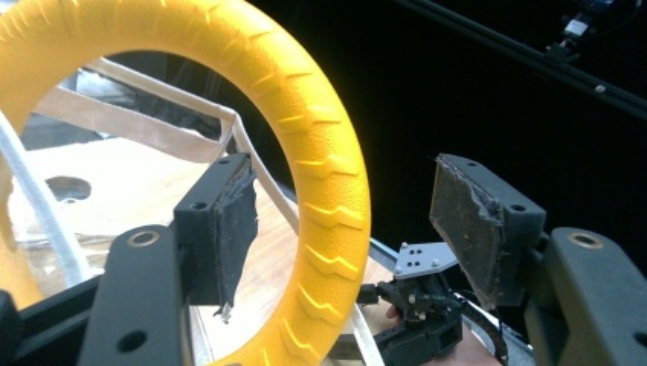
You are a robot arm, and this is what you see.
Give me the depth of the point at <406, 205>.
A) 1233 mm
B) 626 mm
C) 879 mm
A) 1233 mm
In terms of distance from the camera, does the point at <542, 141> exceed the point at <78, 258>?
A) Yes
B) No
A) Yes
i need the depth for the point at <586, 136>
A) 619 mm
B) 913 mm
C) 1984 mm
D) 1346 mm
B) 913 mm
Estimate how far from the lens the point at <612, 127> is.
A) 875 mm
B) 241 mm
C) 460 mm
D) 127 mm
A) 875 mm
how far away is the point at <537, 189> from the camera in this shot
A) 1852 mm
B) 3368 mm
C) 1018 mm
C) 1018 mm
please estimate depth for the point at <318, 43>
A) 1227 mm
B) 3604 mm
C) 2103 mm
A) 1227 mm
